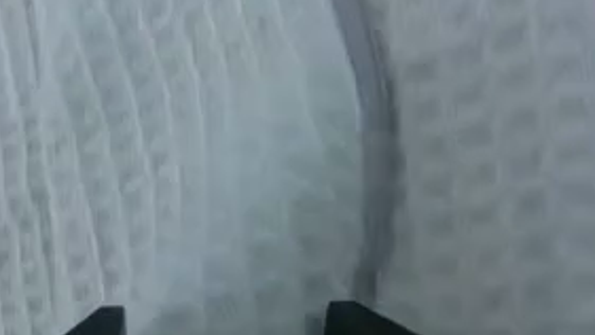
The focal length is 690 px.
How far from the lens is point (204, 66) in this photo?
0.480 feet

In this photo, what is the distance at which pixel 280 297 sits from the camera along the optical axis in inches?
5.11

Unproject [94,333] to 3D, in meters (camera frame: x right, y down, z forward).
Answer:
(-0.027, 0.022, 0.087)

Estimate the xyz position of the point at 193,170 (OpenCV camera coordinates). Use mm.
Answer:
(-22, 1, 141)

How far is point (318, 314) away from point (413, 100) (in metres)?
0.043

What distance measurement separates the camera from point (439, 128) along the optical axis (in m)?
0.130

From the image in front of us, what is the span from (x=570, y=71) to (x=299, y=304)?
0.197 feet

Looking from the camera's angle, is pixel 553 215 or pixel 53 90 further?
pixel 53 90

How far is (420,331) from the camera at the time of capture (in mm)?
124

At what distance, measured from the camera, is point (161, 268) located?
0.139 metres

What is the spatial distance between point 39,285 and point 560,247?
0.354ft

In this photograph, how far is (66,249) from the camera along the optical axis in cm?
15.2

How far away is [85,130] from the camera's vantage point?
0.156m

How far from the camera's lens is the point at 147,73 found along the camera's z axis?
0.499 feet

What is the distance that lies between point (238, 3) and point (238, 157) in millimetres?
33

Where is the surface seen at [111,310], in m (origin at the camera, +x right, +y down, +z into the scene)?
(-0.028, 0.021, 0.099)

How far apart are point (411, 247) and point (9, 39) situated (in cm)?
11.3

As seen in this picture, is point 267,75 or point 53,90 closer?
point 267,75

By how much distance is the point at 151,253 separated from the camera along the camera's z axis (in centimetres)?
14.1

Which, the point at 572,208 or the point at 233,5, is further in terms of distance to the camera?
the point at 233,5
